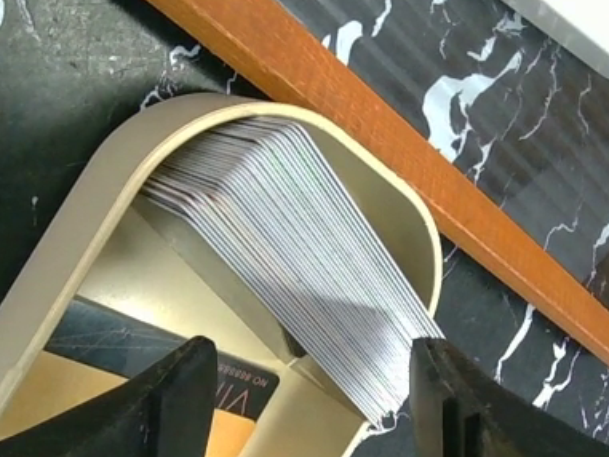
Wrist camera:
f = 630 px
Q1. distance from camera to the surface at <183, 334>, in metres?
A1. 0.19 meters

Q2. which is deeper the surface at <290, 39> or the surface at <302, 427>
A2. the surface at <302, 427>

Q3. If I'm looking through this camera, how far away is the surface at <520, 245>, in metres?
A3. 0.23 meters

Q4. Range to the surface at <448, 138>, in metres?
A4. 0.23 meters

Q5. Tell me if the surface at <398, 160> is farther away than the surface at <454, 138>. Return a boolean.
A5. false

